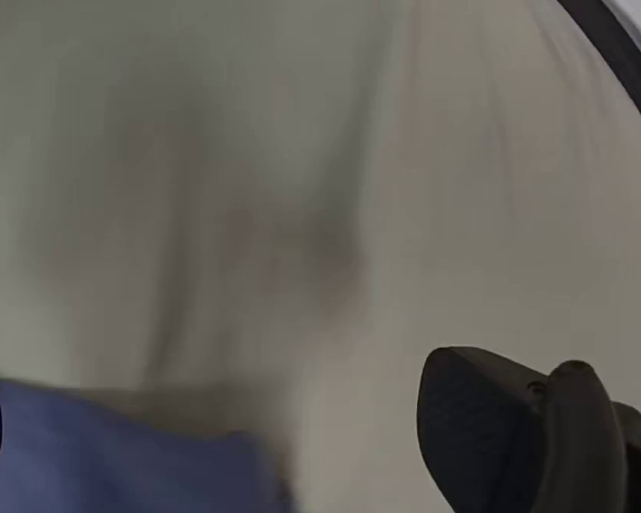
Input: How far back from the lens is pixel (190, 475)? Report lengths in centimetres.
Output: 15 centimetres
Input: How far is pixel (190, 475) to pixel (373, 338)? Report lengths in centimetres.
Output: 9 centimetres
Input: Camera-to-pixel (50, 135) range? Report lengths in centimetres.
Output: 18 centimetres
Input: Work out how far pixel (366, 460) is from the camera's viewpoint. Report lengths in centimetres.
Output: 16 centimetres
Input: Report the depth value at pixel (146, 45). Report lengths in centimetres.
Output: 20 centimetres
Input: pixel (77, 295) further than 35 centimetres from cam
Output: no
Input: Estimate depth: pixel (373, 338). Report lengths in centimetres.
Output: 17 centimetres
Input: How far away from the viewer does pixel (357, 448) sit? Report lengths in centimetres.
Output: 16 centimetres
